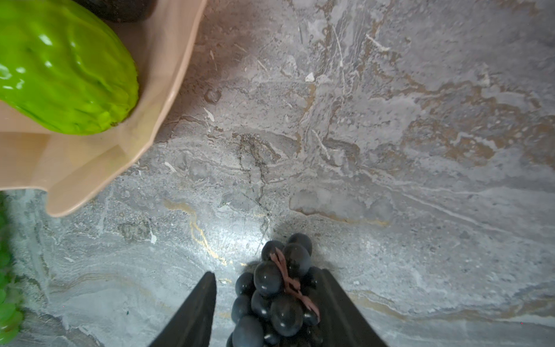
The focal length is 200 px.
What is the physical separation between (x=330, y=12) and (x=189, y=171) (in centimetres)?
14.9

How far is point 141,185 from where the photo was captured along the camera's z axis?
0.168 m

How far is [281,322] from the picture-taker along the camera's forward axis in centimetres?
10.5

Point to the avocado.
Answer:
(119, 7)

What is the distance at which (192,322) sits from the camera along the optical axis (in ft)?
0.202

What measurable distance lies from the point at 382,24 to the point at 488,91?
0.236ft

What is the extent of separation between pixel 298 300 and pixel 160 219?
0.433 feet

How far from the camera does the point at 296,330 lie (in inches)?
4.20

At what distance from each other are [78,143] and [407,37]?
0.807ft

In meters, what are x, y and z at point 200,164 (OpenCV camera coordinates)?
(-0.064, -0.007, 0.157)

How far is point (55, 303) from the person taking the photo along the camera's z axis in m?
0.203

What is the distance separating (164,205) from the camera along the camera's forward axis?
0.166m

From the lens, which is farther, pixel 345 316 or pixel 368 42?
pixel 368 42

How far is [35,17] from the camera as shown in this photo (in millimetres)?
89

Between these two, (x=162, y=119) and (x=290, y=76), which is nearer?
(x=162, y=119)

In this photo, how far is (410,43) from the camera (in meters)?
0.126

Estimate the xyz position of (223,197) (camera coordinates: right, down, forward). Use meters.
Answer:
(-0.045, 0.018, 0.157)

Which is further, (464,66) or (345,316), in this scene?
(464,66)
